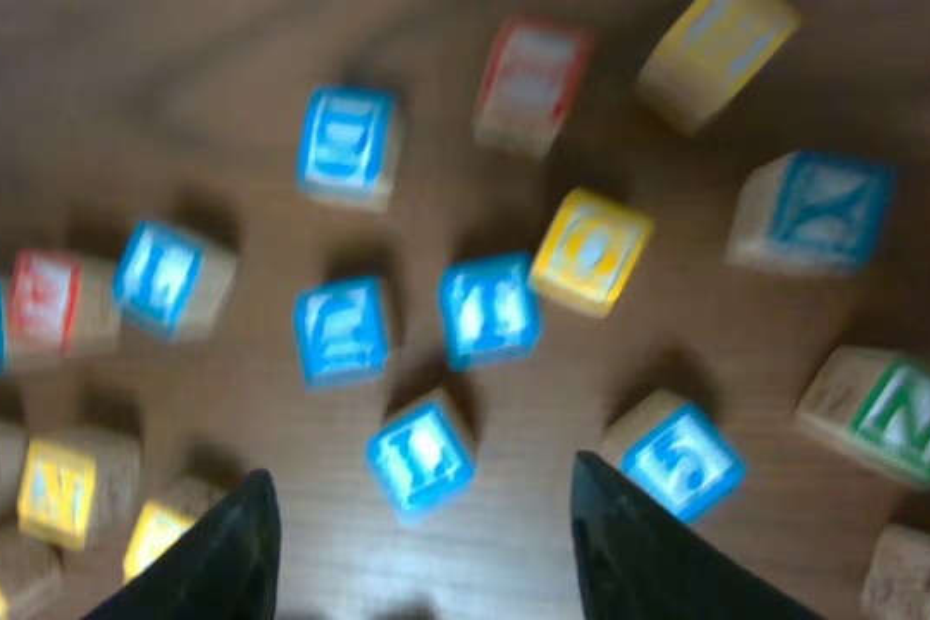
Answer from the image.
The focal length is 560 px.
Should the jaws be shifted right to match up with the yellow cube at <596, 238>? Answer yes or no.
Yes

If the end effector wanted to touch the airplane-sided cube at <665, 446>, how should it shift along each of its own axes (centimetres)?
right by 8.4, down by 4.7, forward by 7.6

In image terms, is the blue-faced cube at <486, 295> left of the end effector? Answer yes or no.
No

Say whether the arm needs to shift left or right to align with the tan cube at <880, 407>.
right

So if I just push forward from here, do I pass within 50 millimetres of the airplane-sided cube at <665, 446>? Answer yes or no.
No

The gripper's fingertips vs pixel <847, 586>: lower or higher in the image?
Higher

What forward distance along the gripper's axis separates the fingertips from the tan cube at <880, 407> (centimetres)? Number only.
7.4

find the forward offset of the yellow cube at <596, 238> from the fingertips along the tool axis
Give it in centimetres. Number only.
10.7

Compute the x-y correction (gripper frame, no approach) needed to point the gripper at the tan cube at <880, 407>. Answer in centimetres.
right by 14.7, down by 2.9

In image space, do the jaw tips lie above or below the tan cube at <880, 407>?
Below

